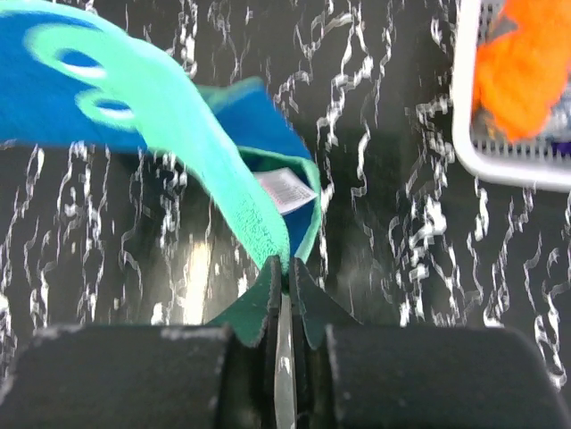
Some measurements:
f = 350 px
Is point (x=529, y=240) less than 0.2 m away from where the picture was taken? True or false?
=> False
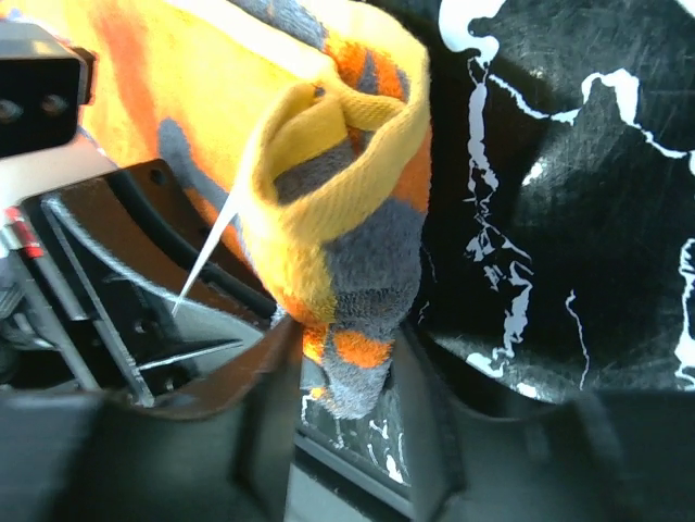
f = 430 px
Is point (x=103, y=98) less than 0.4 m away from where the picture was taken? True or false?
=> True
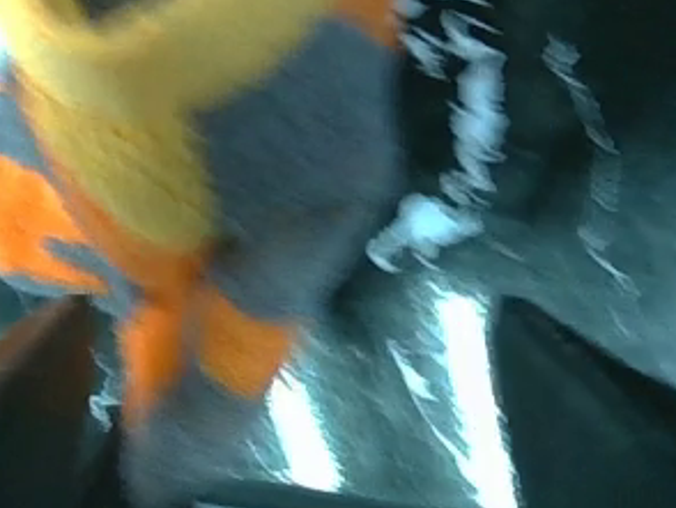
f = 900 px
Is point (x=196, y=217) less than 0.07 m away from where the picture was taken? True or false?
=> False
